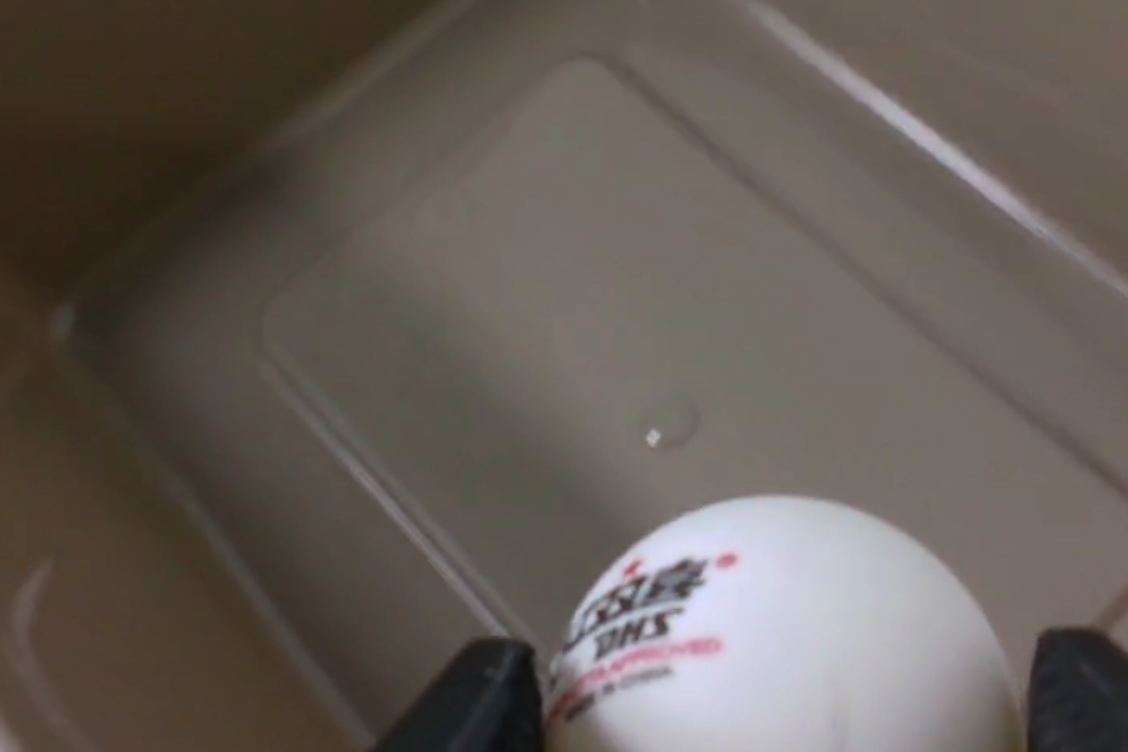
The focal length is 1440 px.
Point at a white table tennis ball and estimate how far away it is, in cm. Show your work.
Location: (784, 722)
Edge pixels: (548, 706), (1015, 706)
Size in the image = 1015 - 548 = 467 px
Actual size ≈ 3.5 cm
Depth = focal length * actual size / size in the image = 1440 * 3.5 / 467 = 10.8 cm
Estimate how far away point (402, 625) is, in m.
0.266
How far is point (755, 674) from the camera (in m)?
0.102
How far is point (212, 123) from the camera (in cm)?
31.6
